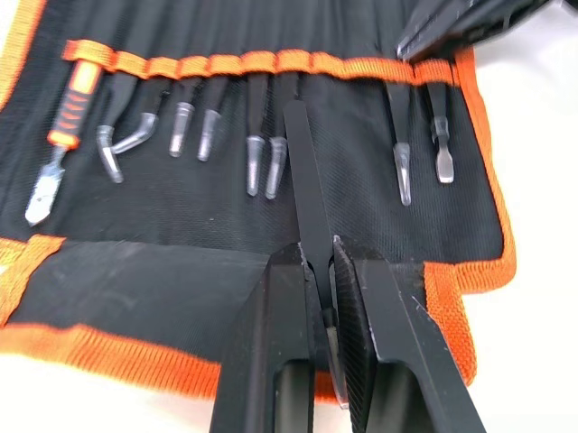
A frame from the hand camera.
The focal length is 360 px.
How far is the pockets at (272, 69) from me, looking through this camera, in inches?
About 6.5 inches from the camera.

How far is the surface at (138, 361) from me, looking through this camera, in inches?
About 4.3 inches from the camera.

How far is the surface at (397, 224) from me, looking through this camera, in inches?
About 5.3 inches from the camera.

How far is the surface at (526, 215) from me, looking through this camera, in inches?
About 5.5 inches from the camera.

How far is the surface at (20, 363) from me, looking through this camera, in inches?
About 4.7 inches from the camera.

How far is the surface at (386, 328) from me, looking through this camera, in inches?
About 2.4 inches from the camera.

